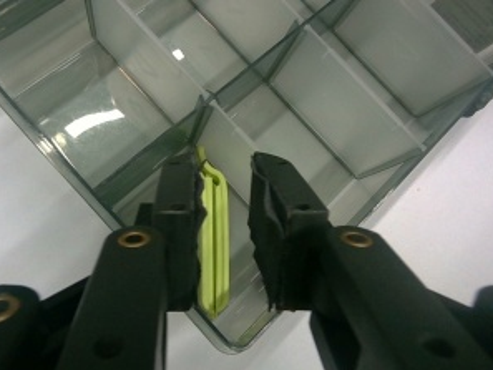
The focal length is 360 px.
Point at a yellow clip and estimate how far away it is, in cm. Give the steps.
Position in the image: (214, 253)
Edges: (214, 168), (214, 317)
Apparent size = 317 - 168 = 149 px
True size ≈ 5.9 cm
Depth = focal length × true size / apparent size = 360 × 5.9 / 149 = 14.3 cm
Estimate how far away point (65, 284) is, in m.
0.139
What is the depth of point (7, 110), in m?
0.111
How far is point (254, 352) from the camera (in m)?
0.146
